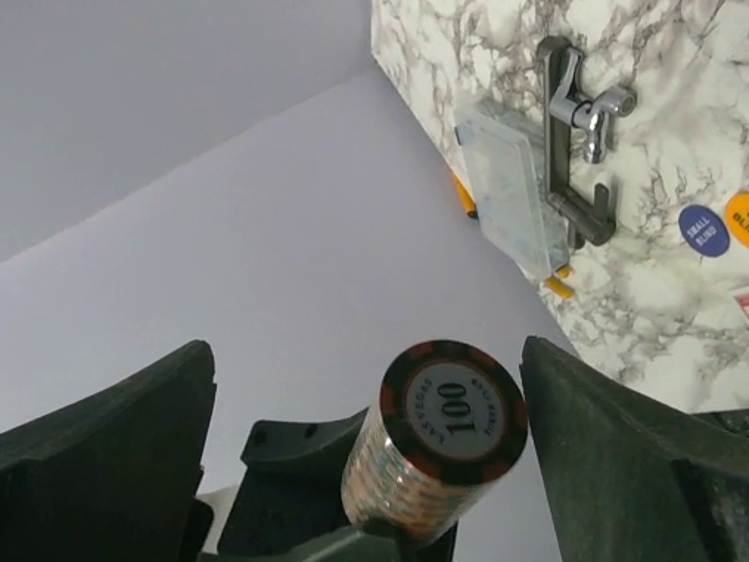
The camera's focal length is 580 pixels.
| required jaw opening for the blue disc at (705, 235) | 47 mm |
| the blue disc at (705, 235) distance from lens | 474 mm |
